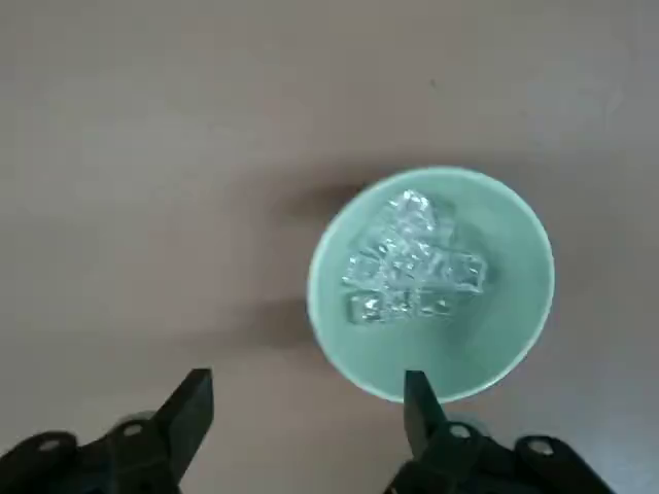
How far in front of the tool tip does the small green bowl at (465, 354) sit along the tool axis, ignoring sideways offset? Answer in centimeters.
approx. 7.2 centimeters
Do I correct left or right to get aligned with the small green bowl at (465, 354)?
right
